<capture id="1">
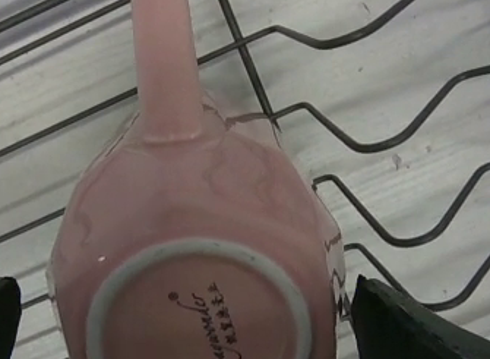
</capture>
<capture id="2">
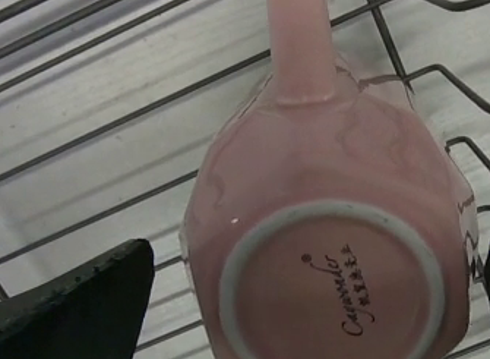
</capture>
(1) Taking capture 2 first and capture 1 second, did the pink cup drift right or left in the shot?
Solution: left
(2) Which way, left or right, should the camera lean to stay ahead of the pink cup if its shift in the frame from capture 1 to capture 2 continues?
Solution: right
